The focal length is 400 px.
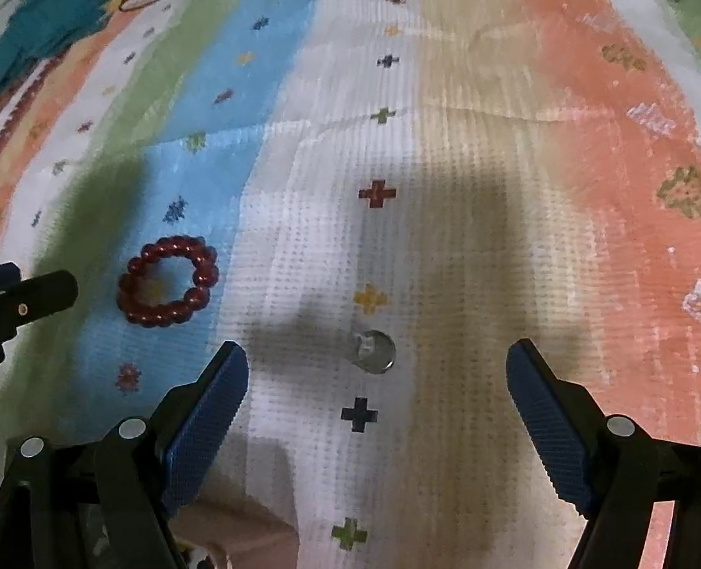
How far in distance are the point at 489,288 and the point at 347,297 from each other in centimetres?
7.0

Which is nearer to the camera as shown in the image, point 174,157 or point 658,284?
point 658,284

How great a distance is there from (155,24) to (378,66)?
1.256 ft

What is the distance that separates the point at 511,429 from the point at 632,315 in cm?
8.4

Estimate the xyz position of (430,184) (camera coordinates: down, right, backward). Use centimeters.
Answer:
(-5.5, 4.4, -20.9)

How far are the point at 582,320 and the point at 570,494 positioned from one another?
0.403 ft

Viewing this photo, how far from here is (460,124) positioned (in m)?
0.22

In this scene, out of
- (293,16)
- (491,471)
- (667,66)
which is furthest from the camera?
(293,16)

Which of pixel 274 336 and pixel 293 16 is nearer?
pixel 274 336

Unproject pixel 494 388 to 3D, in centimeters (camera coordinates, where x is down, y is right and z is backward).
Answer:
(4.8, 6.3, -16.4)

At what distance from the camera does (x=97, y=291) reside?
0.24 meters

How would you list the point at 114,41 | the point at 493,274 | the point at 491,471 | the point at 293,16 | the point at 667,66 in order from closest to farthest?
the point at 491,471
the point at 493,274
the point at 667,66
the point at 293,16
the point at 114,41

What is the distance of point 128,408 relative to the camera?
0.661 ft

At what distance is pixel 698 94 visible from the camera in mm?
196

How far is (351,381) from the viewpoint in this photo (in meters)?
0.18

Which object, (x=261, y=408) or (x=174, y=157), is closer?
(x=261, y=408)

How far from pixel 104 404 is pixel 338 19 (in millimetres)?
364

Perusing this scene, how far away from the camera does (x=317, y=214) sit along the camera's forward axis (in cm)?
21.9

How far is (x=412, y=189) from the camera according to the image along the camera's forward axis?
0.21 m

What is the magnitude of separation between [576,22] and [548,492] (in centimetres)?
35.5

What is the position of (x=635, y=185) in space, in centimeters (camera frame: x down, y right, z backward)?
(-5.4, 16.5, -18.1)

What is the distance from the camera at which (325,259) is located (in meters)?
0.21

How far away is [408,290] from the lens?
19.1cm
